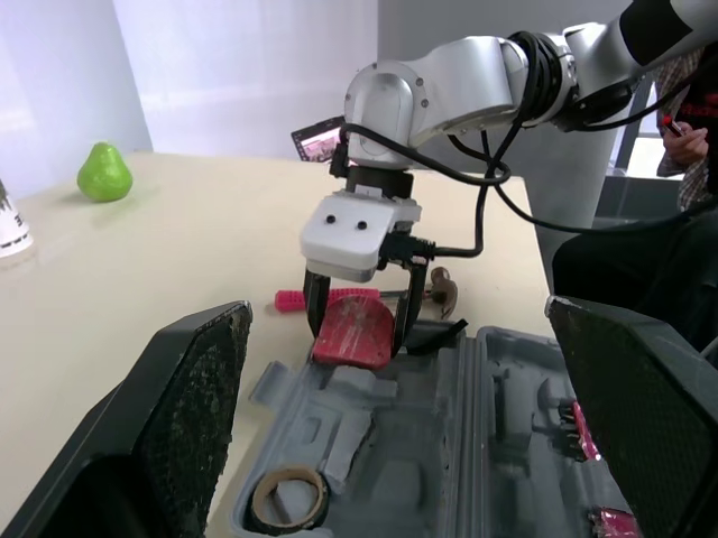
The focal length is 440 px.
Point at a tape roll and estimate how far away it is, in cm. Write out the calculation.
Pixel: (303, 473)
Endpoints: (251, 500), (328, 500)
Size in pixels = 328 - 251 = 77 px
Physical size ≈ 4.1 cm
Distance = focal length × physical size / size in pixels = 440 × 4.1 / 77 = 23.4 cm
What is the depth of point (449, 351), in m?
0.332
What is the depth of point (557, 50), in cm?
31.4
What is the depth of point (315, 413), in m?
0.292
